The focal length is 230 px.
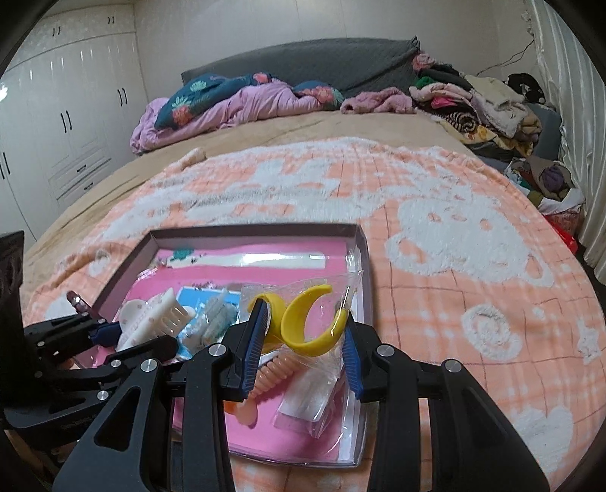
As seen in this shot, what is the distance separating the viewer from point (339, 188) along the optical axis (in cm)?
40.2

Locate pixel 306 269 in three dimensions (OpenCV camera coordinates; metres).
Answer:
(0.006, 0.023, 0.252)

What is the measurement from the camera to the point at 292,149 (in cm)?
60.5

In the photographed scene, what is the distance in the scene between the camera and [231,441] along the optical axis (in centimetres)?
12.2

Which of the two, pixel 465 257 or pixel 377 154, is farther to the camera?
pixel 377 154

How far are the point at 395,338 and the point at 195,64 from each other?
2.706 m

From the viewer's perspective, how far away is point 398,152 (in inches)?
20.10

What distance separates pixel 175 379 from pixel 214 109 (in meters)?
1.524

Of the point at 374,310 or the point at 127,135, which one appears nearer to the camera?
the point at 374,310

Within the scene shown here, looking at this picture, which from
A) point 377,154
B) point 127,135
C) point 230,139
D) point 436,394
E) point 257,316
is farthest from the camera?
point 127,135

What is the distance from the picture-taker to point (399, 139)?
63.8cm

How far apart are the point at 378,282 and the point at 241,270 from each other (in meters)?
0.152

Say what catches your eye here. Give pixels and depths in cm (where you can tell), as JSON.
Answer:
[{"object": "coil tie", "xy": [273, 369]}, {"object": "clear bag", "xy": [311, 322]}, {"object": "clip", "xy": [152, 318], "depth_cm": 12.3}]

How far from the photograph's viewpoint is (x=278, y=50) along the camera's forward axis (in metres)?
1.405

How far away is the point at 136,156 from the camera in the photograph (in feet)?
4.199

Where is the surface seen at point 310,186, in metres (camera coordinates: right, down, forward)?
(0.016, -0.115, 0.418)

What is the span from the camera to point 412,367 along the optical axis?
0.218ft

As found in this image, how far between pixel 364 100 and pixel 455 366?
4.564 ft
